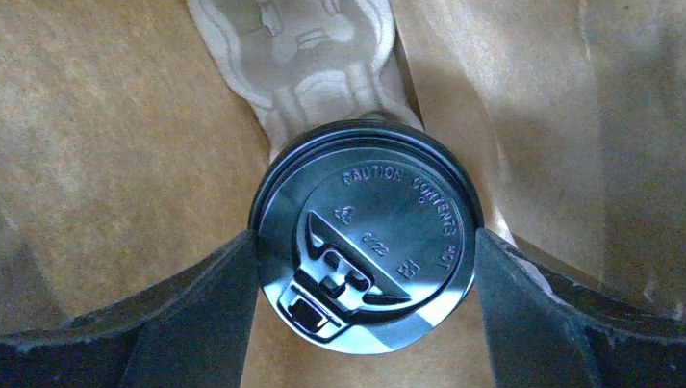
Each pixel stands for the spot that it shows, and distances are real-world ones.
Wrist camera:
[INFO] direct distance point (405, 246)–point (374, 215): 15 millimetres
[INFO] point (346, 237) depth estimate: 142 millimetres
[INFO] viewer distance to point (323, 170): 139 millimetres
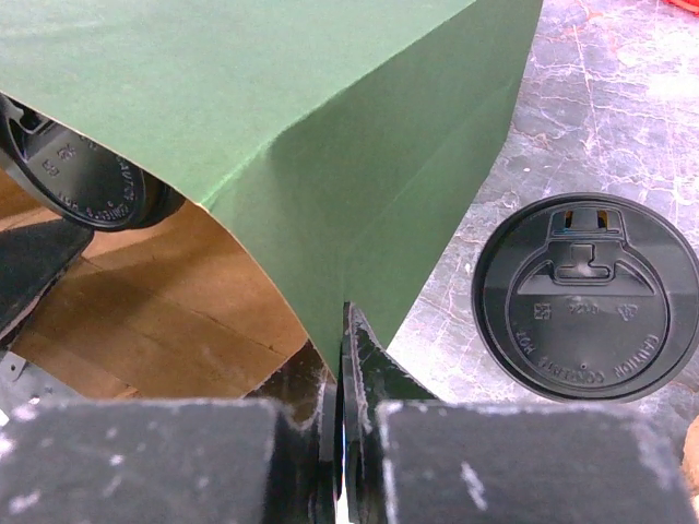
[INFO] direct distance point (383, 269)–point (328, 397): 93 millimetres
[INFO] point (360, 347) depth estimate: 106 millimetres
[INFO] viewer distance to point (692, 415): 271 millimetres
